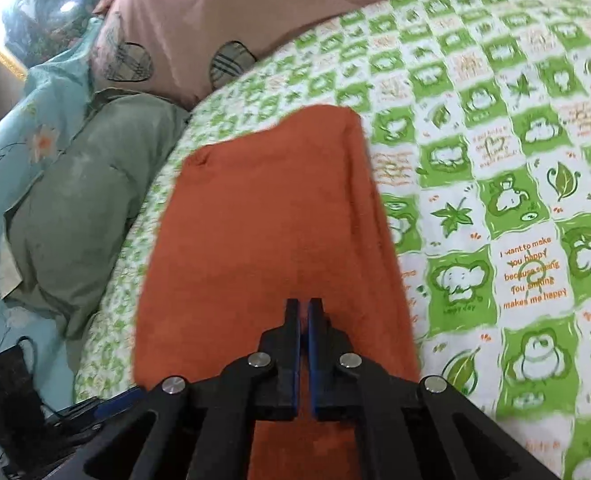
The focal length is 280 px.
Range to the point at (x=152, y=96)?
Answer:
about 519 mm
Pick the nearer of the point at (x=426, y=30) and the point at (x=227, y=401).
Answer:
the point at (x=227, y=401)
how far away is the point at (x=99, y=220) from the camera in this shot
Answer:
about 435 mm
